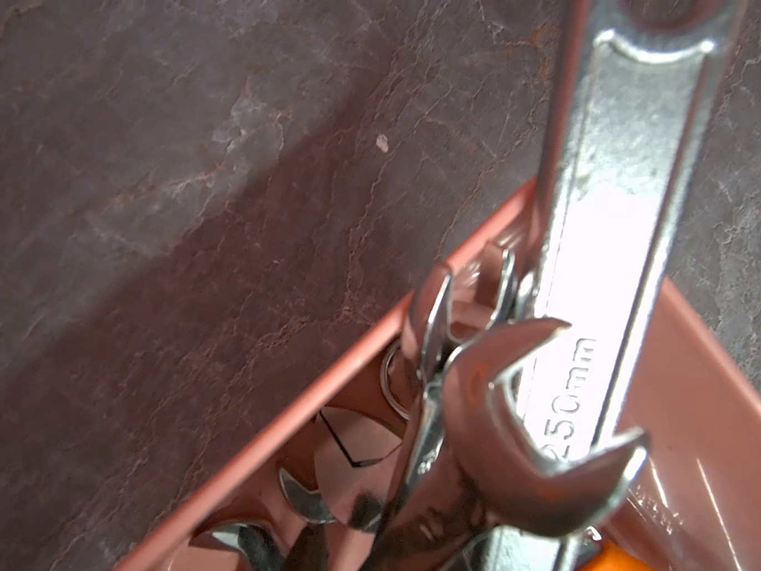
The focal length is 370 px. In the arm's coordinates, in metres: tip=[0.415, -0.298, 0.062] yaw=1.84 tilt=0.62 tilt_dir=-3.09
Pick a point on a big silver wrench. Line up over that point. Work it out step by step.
Big silver wrench: pixel (638, 75)
Where the gripper would land: (373, 541)
Error right in the picture ~ 0.037 m
Error up in the picture ~ 0.083 m
Picture right, in the arm's axes = (cos(yaw), sin(yaw)) = (cos(1.84), sin(1.84)) = (-0.266, 0.964)
Picture up, in the arm's axes = (-sin(yaw), cos(yaw)) = (-0.964, -0.266)
Move = error right * picture right + error up * picture up = 0.037 * (-0.266, 0.964) + 0.083 * (-0.964, -0.266) = (-0.090, 0.014) m
Target = tip + move = (0.415, -0.298) + (-0.090, 0.014) = (0.325, -0.284) m
Distance to move = sqrt((-0.090)**2 + 0.014**2) = 0.091 m
Lined up to begin with (within 0.02 m)? 0.091 >= 0.02, so no
